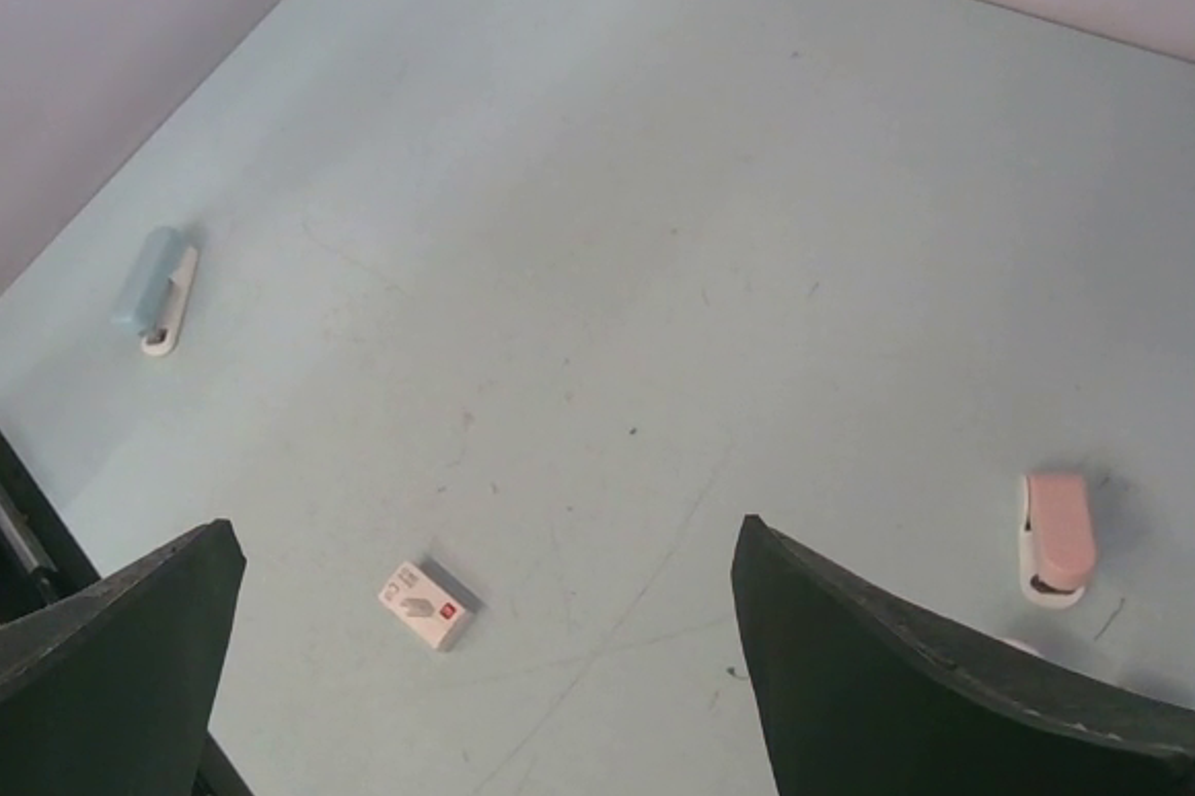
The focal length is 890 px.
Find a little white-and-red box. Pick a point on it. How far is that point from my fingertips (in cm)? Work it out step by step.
Where the fingertips would meet: pixel (483, 543), depth ≈ 14.9 cm
Little white-and-red box: pixel (416, 597), depth ≈ 54.4 cm
Ahead = object depth - fingertip depth = 54.4 - 14.9 = 39.5 cm
Right of the fingertips ≈ -4.5 cm
Down from the fingertips ≈ 7.8 cm
Straight-line distance = sqrt(ahead^2 + right^2 + down^2) = sqrt(39.5^2 + (-4.5)^2 + 7.8^2) = 40.5 cm
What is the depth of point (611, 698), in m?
0.49
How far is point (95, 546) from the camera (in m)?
0.68
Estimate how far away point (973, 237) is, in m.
0.53
